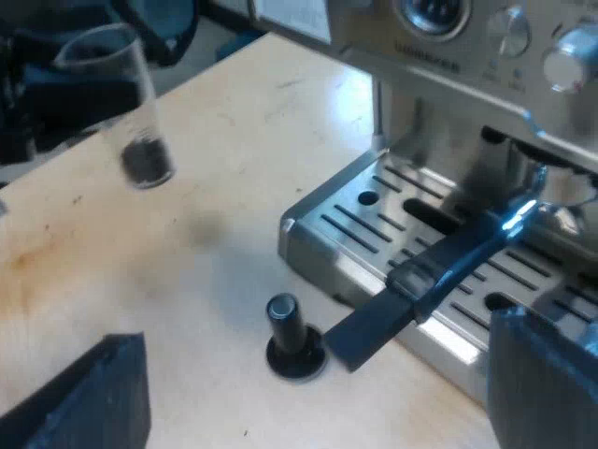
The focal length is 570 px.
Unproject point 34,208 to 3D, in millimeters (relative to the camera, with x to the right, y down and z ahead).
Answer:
(-310, -31, 653)

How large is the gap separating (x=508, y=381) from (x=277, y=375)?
369mm

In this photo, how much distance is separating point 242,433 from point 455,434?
0.507ft

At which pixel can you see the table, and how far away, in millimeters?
[187,263], 556 millimeters

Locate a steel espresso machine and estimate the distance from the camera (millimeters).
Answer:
[439, 57], 257 millimeters

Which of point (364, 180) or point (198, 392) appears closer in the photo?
point (198, 392)

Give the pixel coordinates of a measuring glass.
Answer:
(136, 103)

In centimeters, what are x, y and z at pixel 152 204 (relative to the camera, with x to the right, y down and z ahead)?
(-16.9, -3.3, 62.5)

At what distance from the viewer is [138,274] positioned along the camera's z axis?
55.6 centimetres

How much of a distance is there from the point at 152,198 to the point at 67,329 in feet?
0.56

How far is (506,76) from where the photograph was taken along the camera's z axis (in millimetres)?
235

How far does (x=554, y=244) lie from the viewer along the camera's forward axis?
430mm

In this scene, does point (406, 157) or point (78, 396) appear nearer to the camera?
point (78, 396)

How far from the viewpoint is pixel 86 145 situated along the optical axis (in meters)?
0.72

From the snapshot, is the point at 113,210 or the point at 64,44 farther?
the point at 113,210

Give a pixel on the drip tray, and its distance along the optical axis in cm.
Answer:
(363,201), 49.7 cm

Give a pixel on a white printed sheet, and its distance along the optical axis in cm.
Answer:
(290, 15), 32.9 cm

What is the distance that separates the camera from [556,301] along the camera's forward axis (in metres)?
0.40

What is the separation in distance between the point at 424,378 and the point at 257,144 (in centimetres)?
34.8

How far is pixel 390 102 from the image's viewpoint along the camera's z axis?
1.557ft

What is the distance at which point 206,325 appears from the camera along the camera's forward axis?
0.50 metres

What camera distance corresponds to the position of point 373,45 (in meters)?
0.29

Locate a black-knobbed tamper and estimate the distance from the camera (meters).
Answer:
[291, 339], 0.428 meters
